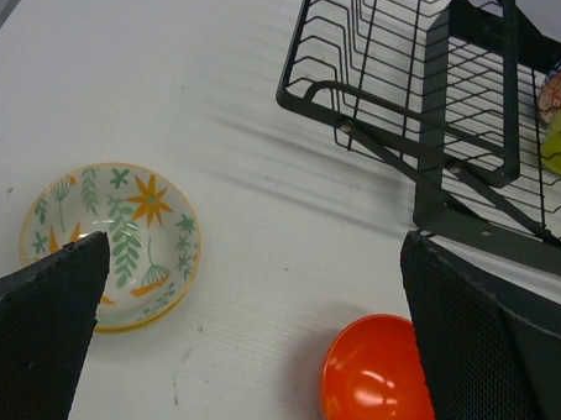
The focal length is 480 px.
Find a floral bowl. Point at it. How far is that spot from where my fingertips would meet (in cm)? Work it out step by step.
Where the fingertips would meet: pixel (249, 266), depth: about 14.8 cm
Floral bowl: pixel (139, 226), depth: about 38.6 cm
Ahead = object depth - fingertip depth = 38.6 - 14.8 = 23.8 cm
Right of the fingertips: about -10.2 cm
Down from the fingertips: about 0.7 cm
Straight-line distance = sqrt(ahead^2 + right^2 + down^2) = sqrt(23.8^2 + (-10.2)^2 + 0.7^2) = 25.9 cm
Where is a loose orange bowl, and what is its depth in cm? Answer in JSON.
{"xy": [379, 393], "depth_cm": 38.6}
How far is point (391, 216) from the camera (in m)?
0.48
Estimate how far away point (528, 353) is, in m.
0.07
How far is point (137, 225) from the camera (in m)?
0.39
